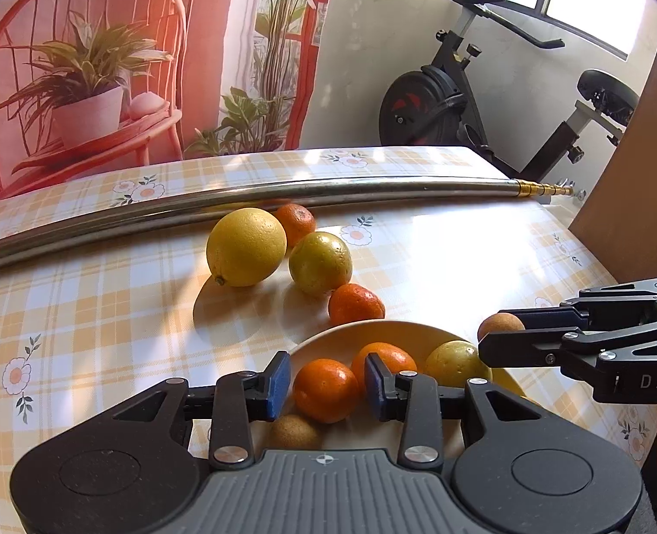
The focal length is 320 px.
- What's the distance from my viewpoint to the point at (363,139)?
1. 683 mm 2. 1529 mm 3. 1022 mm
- 2.
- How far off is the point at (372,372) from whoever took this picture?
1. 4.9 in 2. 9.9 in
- 1.
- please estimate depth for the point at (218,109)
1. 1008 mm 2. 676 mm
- 2.
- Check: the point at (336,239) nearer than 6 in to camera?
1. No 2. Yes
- 1.
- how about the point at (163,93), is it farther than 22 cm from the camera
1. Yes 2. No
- 1.
